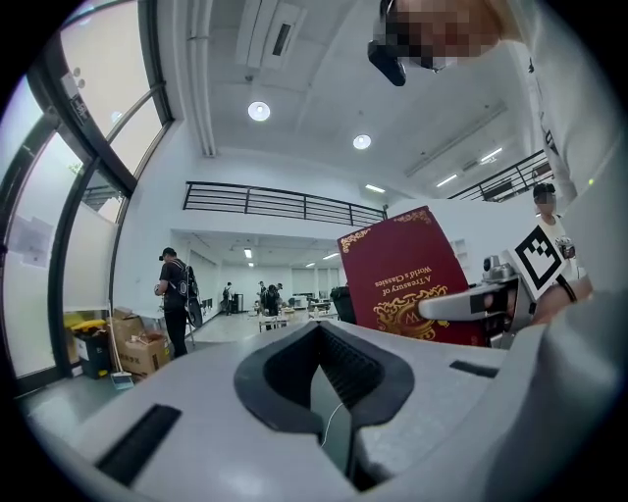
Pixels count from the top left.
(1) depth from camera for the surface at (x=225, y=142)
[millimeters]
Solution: 3615 mm
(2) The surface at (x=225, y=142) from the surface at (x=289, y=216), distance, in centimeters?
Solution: 324.4 cm
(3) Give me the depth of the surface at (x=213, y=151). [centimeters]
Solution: 334.9 cm
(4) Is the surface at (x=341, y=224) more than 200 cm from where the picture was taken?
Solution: Yes
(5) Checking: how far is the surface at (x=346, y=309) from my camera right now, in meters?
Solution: 2.189 m
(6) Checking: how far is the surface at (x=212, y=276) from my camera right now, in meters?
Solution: 6.476 m
